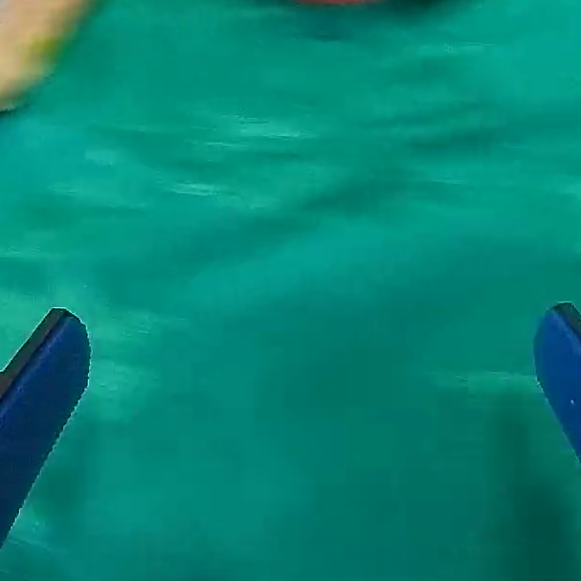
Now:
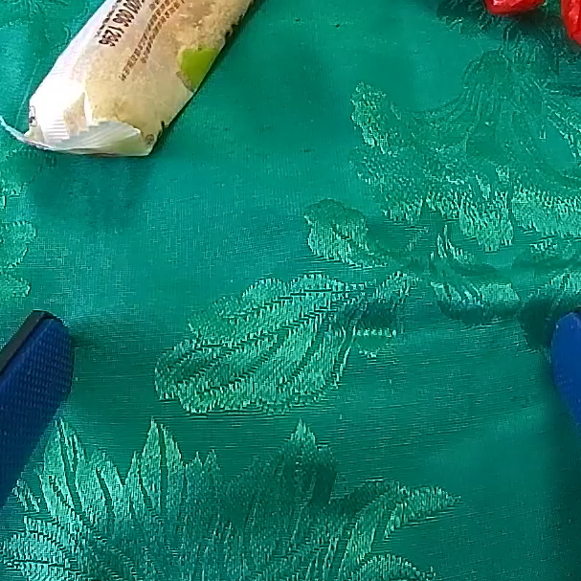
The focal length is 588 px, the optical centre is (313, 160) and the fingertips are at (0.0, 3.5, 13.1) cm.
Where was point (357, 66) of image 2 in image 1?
[160, 37]
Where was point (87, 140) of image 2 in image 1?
out of view
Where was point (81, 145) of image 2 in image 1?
out of view
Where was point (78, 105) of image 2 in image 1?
out of view
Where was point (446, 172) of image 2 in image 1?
[200, 103]
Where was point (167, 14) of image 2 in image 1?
[16, 17]
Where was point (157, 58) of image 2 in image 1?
[6, 47]
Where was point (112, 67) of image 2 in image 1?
out of view
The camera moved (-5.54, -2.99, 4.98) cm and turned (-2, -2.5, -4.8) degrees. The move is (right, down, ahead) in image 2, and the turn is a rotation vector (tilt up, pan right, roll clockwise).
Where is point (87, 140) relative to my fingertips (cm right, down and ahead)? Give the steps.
Match in image 1: out of view, so can't triangulate
Depth ≈ 12.0 cm
Right of the camera ≈ -4.9 cm
Down from the camera ≈ -0.4 cm
Offset = (right, down, depth) - fingertips = (-4.9, -0.4, 12.0) - (0.0, 3.5, 13.1) = (-4.9, -3.9, -1.1) cm
Between the fingers? no
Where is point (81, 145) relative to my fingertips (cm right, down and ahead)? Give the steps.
Match in image 1: out of view, so can't triangulate
Depth ≈ 12.0 cm
Right of the camera ≈ -5.0 cm
Down from the camera ≈ -0.3 cm
Offset = (right, down, depth) - fingertips = (-5.0, -0.3, 12.0) - (0.0, 3.5, 13.1) = (-5.0, -3.8, -1.1) cm
Between the fingers? no
